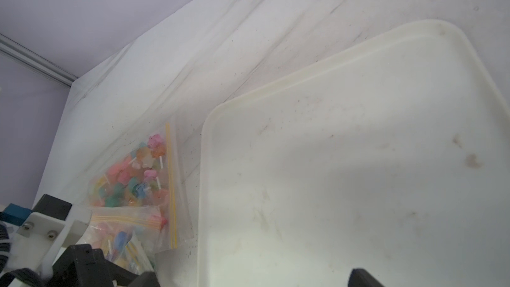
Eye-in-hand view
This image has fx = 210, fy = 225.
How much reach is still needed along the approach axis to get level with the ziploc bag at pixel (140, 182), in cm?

20.6 centimetres

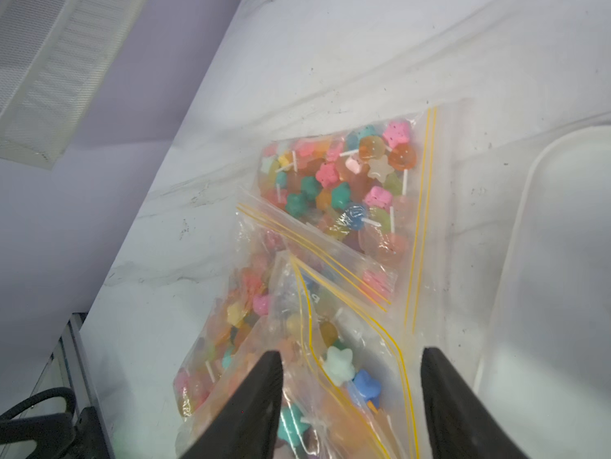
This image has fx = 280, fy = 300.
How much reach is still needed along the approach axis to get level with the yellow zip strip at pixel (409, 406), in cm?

4.2 centimetres

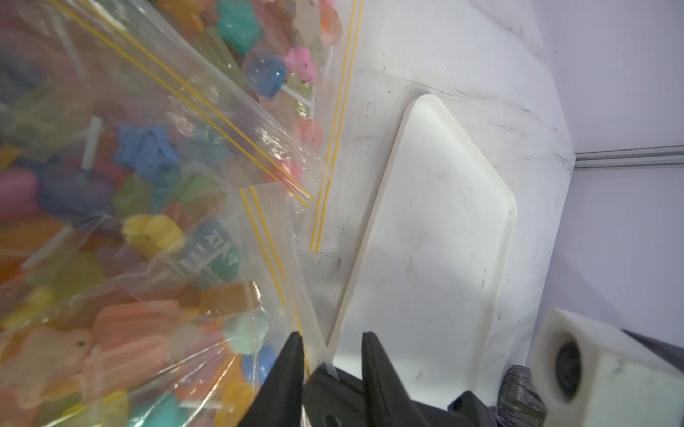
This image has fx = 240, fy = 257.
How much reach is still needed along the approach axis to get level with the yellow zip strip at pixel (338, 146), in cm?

11.5 centimetres

